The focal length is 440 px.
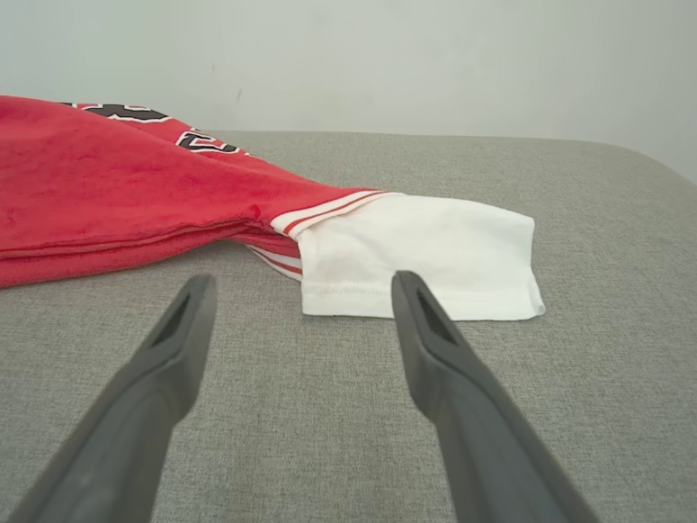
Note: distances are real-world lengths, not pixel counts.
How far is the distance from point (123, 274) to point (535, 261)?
0.834 feet

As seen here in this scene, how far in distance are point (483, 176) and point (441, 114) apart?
11.63 inches

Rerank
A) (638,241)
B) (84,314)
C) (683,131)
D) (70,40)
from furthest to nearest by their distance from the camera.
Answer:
(683,131) > (70,40) > (638,241) > (84,314)

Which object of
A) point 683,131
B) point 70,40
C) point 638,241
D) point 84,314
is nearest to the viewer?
point 84,314

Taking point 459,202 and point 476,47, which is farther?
point 476,47

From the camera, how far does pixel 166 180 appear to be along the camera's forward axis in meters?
0.250

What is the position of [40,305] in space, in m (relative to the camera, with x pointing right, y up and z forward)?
(-0.171, -0.024, 0.230)

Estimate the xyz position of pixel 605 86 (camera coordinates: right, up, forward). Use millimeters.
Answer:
(355, 242, 630)

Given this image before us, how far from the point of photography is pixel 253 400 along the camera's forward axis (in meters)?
0.199

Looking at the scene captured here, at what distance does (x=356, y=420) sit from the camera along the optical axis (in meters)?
0.195

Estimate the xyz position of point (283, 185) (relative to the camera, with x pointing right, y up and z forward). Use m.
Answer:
(-0.039, 0.045, 0.260)

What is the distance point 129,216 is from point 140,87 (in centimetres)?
47.6

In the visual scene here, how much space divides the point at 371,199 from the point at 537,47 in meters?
0.486

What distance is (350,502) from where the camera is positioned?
17.1 centimetres

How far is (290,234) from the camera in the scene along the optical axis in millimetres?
230

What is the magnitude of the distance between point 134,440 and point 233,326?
0.542 feet

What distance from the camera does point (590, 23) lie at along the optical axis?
0.589 meters

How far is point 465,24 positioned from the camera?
58.9 centimetres

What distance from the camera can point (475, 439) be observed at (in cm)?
7.0

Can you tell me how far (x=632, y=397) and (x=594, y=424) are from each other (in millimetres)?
29

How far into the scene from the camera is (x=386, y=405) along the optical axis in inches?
7.93

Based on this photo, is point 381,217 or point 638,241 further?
point 638,241

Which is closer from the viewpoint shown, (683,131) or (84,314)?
(84,314)
